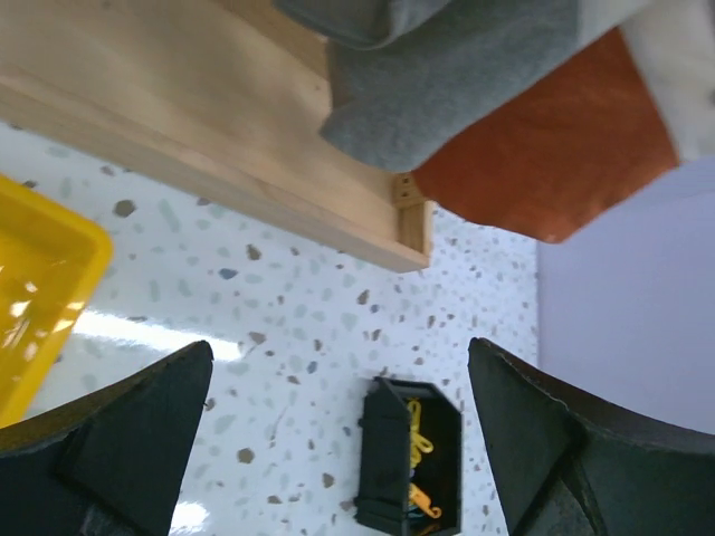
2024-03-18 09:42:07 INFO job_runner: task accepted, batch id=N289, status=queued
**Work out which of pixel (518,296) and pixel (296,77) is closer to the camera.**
Pixel (296,77).

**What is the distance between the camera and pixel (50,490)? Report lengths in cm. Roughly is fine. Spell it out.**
Seven centimetres.

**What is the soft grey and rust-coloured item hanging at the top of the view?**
It is a piece of fabric, such as a cloth or garment.

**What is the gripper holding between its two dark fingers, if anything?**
Nothing, it's empty.

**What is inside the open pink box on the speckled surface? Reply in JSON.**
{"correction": "The open box on the speckled surface is black, not pink.", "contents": "small yellow and orange items"}

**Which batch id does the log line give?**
The batch id in the log line is N289.

